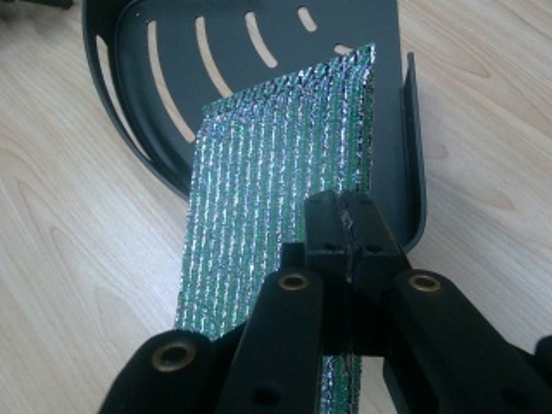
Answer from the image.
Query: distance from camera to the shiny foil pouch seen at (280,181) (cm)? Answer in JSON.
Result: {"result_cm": 14.2}
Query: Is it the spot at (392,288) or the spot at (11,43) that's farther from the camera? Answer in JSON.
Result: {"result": "spot at (11,43)"}
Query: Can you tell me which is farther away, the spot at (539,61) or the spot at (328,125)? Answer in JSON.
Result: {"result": "spot at (539,61)"}
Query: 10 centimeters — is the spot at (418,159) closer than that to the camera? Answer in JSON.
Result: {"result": false}
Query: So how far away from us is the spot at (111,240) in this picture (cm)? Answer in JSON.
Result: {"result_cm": 26.2}
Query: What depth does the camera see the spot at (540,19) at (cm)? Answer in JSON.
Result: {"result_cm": 24.4}
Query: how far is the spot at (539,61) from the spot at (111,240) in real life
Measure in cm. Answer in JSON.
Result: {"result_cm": 31.2}
